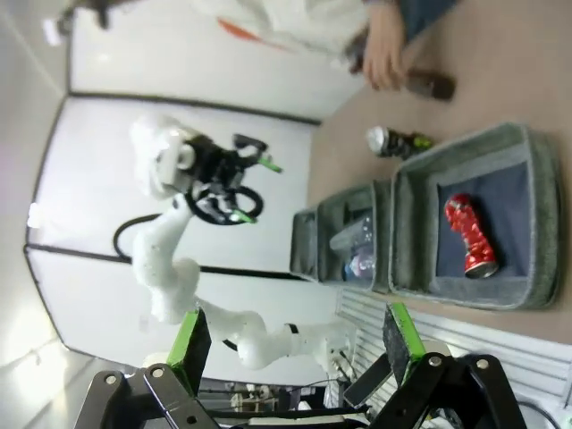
[request] Find the distance between point 264,54 and the camera. No need to be exact. Reply in plain English.
[reply] The camera is 1501 mm from point 264,54.
[request] Find the distance between point 321,214 and the camera. No need to be exact. Reply in plain English.
[reply] The camera is 866 mm from point 321,214.
[request] Find the distance between point 434,233 and the camera. No need to be exact. Reply in plain English.
[reply] The camera is 530 mm from point 434,233.
[request] Find the distance between point 378,138 and the camera. No need to be exact. Reply in plain English.
[reply] The camera is 549 mm from point 378,138.
[request] Find the distance between point 473,77 and the camera. No need to be exact. Reply in plain English.
[reply] The camera is 462 mm from point 473,77.
[request] Find the distance between point 427,51 and the camera. No need to be exact. Reply in plain English.
[reply] The camera is 587 mm from point 427,51.
[request] Quick one: depth of point 387,42? No need to be exact. Reply in plain English.
[reply] 524 mm from the camera.
